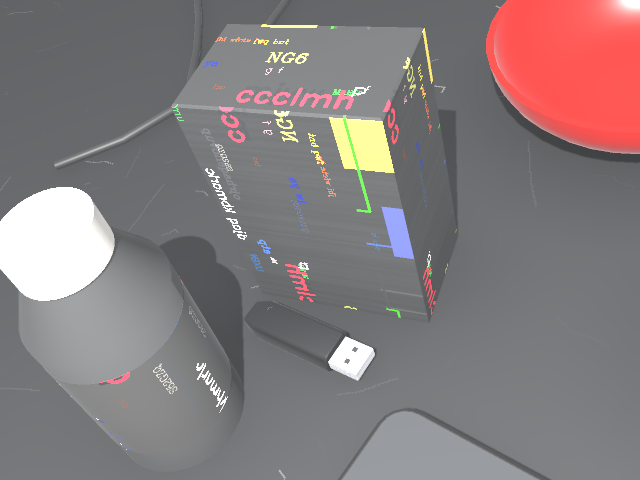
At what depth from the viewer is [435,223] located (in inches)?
10.73

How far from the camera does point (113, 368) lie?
0.720ft

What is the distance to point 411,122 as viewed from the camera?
9.18 inches

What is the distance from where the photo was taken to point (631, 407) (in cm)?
24.5

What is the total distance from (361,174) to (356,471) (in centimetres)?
9.4

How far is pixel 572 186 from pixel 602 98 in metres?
0.049

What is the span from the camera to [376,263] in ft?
0.867

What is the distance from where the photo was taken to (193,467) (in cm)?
26.8

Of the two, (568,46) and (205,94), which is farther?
(568,46)

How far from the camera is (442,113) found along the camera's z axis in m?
0.355

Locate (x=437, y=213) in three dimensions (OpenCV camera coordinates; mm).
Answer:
(42, -9, 273)

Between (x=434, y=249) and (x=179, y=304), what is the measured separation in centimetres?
9.5

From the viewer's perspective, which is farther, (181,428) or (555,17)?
(555,17)

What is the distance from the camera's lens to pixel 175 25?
18.12 inches

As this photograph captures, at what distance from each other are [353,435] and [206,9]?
0.299 metres

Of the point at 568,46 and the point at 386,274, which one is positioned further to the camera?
the point at 568,46

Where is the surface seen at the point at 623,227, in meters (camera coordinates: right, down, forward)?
(0.114, -0.005, 0.290)

